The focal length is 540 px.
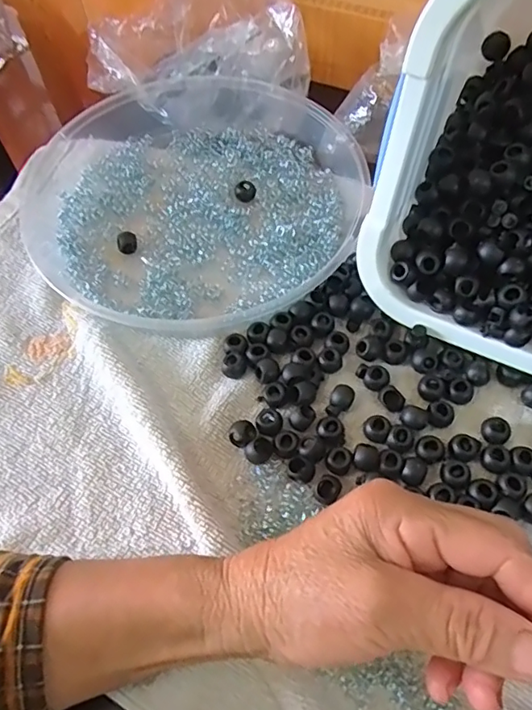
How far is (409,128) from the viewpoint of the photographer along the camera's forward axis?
0.265 m

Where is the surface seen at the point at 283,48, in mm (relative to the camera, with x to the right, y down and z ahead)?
(15, -258, 452)

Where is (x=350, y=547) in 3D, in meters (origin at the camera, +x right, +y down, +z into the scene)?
(0.031, 0.070, 0.196)

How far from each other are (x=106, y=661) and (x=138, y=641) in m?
0.017

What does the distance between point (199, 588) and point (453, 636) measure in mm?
94

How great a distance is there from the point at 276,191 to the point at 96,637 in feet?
1.029

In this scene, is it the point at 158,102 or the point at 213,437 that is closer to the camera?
the point at 213,437

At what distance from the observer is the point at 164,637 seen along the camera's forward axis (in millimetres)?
210

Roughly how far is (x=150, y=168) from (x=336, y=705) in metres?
0.374

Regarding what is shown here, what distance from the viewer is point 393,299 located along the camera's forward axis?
32.3cm

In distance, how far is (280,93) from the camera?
1.440 feet

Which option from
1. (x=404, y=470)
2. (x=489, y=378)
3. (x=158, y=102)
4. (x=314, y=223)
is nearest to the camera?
(x=404, y=470)

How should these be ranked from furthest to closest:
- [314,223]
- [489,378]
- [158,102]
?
[158,102]
[314,223]
[489,378]

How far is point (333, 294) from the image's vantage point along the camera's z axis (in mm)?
348

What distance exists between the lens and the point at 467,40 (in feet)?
1.045

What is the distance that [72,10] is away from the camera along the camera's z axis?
590mm

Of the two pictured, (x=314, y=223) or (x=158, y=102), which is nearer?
(x=314, y=223)

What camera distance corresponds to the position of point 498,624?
180 mm

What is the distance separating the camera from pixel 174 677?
251mm

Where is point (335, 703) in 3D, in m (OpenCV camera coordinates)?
(0.031, 0.156, 0.241)

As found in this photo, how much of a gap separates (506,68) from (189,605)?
0.339 meters

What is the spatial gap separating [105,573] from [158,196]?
27.9 centimetres

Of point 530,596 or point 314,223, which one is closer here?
point 530,596
